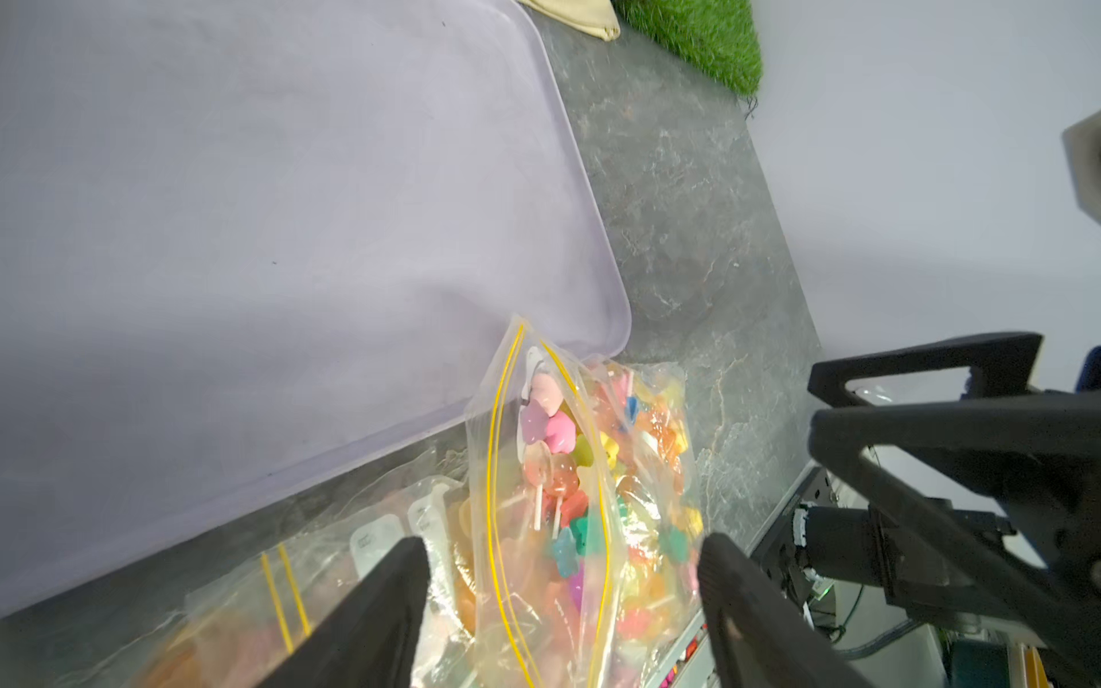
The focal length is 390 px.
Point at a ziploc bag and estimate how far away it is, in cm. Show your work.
Pixel: (548, 536)
Edges: (472, 505), (615, 501)
Size in pixels = sqrt((615 - 472)^2 + (505 - 501)^2) = 143 px
True size: about 6.7 cm
Depth = focal length * true size / size in pixels = 390 * 6.7 / 143 = 18.3 cm
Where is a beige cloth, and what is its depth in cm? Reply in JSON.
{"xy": [602, 24], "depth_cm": 37.2}
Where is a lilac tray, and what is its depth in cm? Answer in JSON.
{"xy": [296, 194], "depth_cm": 18.1}
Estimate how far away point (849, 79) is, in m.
0.516
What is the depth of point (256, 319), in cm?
16.1
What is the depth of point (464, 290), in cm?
22.2
